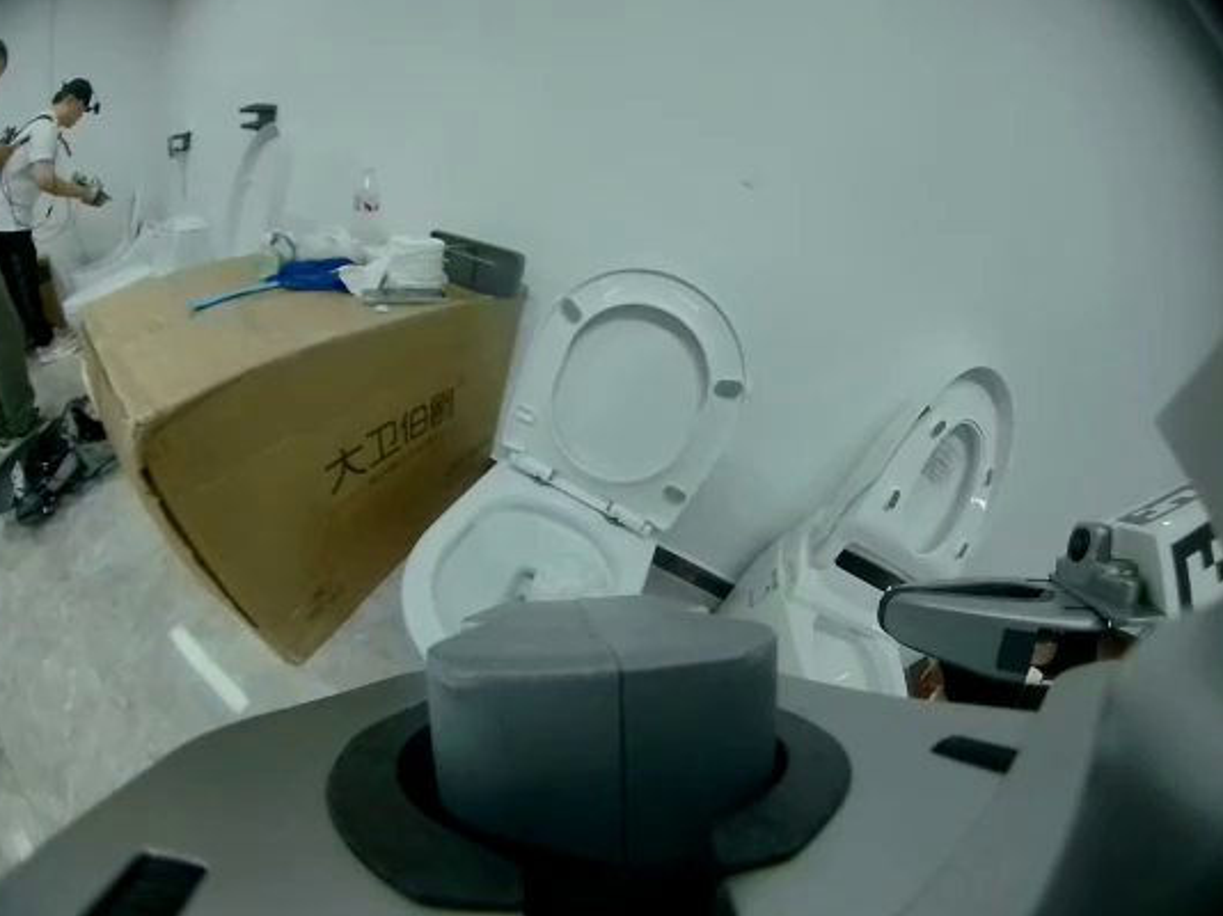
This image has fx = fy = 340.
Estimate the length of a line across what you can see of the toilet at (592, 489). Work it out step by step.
Actual size: about 35.7 cm
Opposite edges: (500, 437), (665, 531)
Apparent size = sqrt((665 - 500)^2 + (531 - 437)^2) = 190 px
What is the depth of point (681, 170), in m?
0.557
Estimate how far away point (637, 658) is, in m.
0.062
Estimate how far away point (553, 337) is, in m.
0.538
